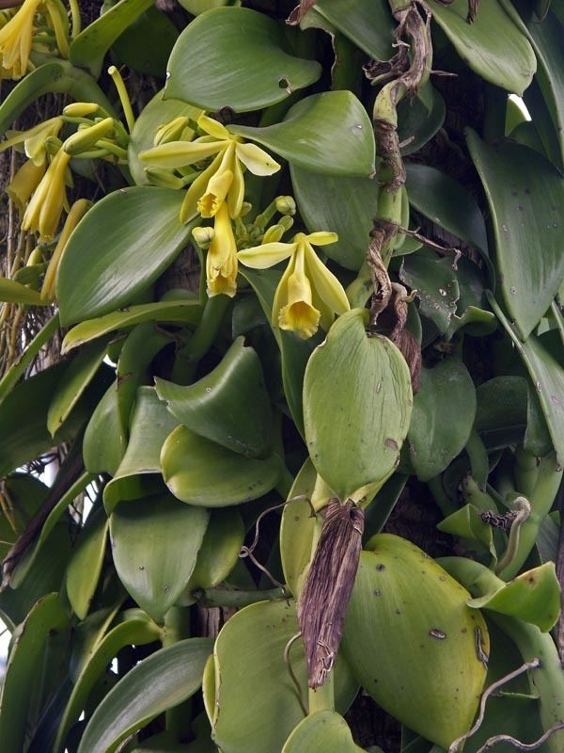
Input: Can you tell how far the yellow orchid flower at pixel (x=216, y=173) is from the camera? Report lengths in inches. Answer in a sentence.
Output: The yellow orchid flower at pixel (x=216, y=173) has a depth from the camera of 33.7 in.
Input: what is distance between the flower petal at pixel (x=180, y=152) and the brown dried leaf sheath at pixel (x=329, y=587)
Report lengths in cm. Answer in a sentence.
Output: The direct distance between the flower petal at pixel (x=180, y=152) and the brown dried leaf sheath at pixel (x=329, y=587) works out to 28.0 cm.
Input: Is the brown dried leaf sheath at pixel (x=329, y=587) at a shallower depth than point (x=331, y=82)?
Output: Yep
